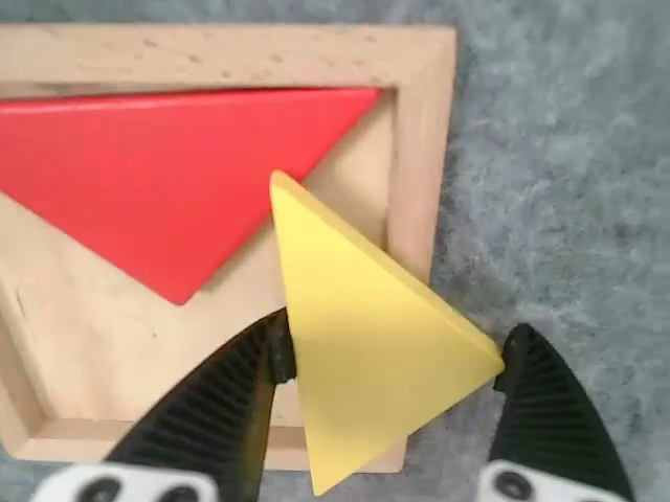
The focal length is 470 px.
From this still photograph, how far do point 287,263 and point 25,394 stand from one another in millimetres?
110

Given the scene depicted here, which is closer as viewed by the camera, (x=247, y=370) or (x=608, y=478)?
(x=608, y=478)

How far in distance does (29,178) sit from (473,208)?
105 millimetres

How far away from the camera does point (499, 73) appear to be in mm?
103

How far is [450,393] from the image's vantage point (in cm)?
11.8

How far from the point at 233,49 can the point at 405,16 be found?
36mm

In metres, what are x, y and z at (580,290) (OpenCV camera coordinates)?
(0.067, 0.012, 0.128)

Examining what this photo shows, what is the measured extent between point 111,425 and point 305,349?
3.46 inches

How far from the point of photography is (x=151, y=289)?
124 millimetres

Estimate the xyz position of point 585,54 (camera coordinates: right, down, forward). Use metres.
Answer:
(0.054, -0.040, 0.100)

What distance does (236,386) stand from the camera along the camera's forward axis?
97 millimetres

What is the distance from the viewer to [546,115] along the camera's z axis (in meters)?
0.107

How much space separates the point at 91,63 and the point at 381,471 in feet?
0.481

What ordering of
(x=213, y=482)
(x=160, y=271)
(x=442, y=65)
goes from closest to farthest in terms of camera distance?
(x=213, y=482) < (x=442, y=65) < (x=160, y=271)

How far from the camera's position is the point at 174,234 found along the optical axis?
116 millimetres

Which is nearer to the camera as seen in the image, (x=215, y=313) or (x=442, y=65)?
(x=442, y=65)

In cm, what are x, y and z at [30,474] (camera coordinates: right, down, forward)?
(-11.2, 8.5, 17.7)

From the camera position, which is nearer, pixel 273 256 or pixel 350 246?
pixel 350 246

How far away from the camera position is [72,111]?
102 millimetres

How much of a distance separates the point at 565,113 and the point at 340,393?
0.282 ft

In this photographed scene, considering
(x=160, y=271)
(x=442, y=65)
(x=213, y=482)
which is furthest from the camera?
(x=160, y=271)

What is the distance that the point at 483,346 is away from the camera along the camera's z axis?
11.1cm

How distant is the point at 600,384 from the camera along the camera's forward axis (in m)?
0.144
